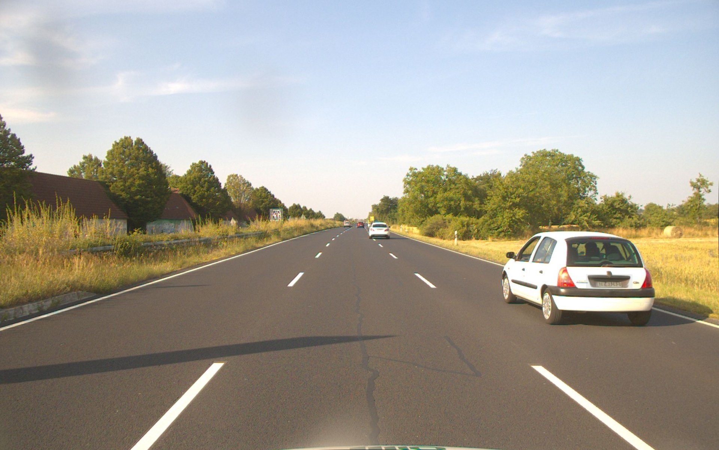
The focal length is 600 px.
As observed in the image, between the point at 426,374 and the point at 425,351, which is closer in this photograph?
the point at 426,374

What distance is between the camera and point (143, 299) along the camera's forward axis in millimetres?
12062

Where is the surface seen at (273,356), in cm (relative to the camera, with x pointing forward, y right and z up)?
(708, -108, -150)

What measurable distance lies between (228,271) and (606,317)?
1303 centimetres

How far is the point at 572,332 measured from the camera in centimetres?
850

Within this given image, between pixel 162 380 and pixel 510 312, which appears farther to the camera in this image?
pixel 510 312

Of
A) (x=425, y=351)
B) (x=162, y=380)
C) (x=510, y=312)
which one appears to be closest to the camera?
(x=162, y=380)

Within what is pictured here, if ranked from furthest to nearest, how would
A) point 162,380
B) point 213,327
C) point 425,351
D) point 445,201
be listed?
point 445,201
point 213,327
point 425,351
point 162,380

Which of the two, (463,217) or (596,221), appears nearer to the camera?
(596,221)

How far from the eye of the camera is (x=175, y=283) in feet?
50.6

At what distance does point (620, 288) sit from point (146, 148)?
71.9 metres

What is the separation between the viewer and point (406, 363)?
6.80m

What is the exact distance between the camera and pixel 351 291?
44.4 ft

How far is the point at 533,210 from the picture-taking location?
2726 inches

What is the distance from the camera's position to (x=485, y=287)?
14654mm

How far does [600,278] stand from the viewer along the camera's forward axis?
837 cm

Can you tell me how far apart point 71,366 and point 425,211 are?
242 ft

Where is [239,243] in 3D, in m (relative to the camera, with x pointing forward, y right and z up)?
(32.77, -6.81, -1.16)

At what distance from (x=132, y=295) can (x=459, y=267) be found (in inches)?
463

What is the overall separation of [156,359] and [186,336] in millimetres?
1448

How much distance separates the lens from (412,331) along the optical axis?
28.6 feet

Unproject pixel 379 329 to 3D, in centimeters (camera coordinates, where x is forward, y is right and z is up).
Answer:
(889, 22, -150)

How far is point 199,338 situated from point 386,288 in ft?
22.6
